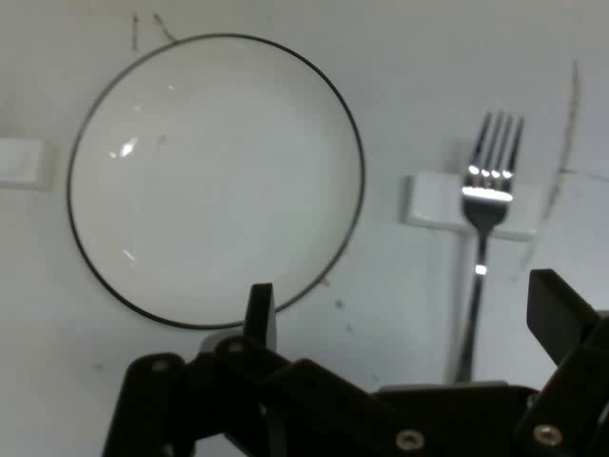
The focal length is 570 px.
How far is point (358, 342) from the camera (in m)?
0.347
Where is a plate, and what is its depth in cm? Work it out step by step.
Pixel: (216, 175)
Edge pixels: (73, 230), (356, 130)
Size in pixels = √((356 - 73)² + (230 - 130)²) = 300 px
Actual size ≈ 18.3 cm
Distance = focal length · actual size / size in pixels = 570 · 18.3 / 300 = 34.8 cm
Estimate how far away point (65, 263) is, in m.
0.385
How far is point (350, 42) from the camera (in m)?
0.395
